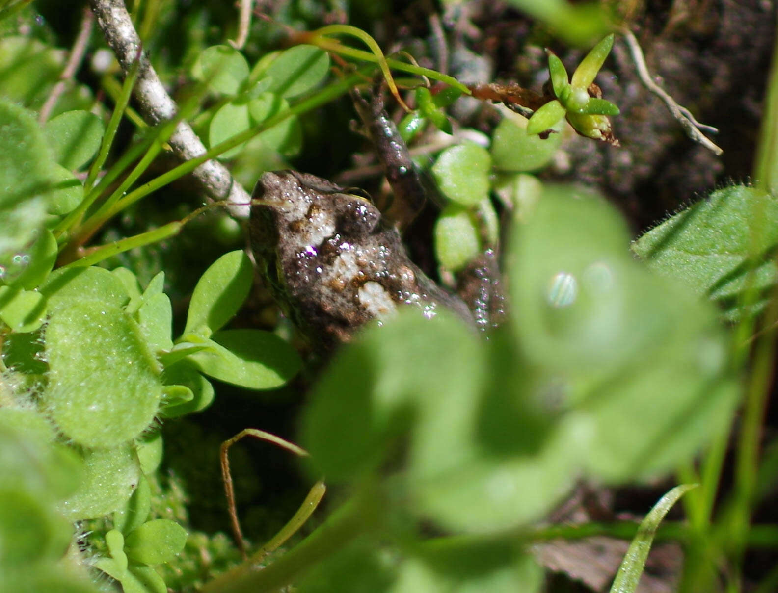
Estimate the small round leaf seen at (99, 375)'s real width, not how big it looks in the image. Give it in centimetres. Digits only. 0.9
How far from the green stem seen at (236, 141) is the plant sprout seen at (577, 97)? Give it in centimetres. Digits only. 3.4
